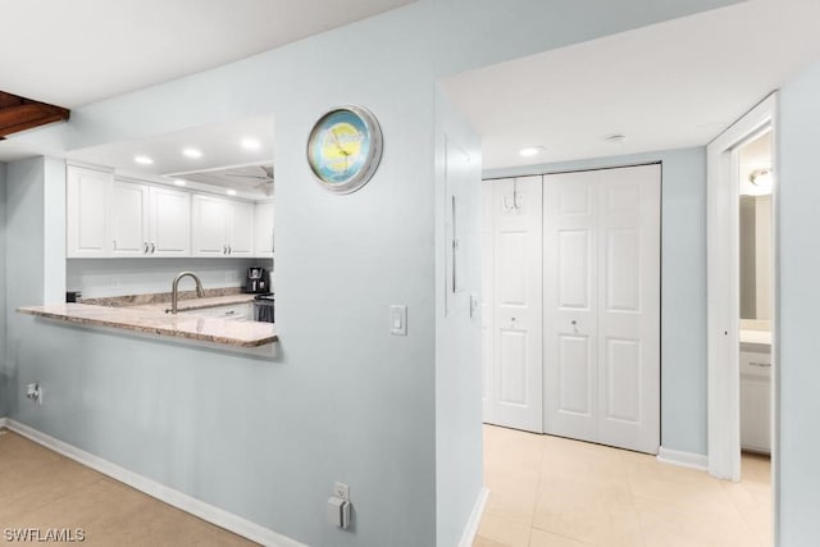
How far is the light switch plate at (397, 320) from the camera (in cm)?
162.1
